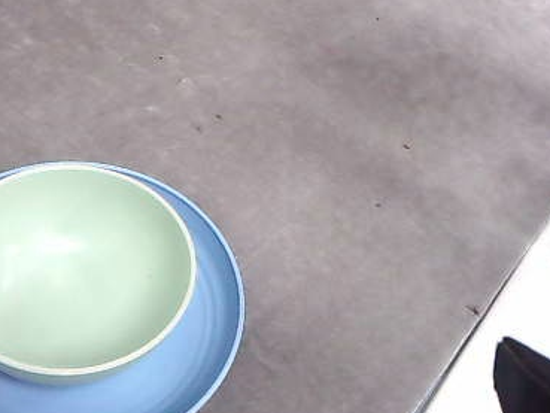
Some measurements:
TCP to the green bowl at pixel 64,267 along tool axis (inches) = 11
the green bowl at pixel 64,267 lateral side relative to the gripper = left
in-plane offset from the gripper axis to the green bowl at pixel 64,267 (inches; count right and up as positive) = -5, -5
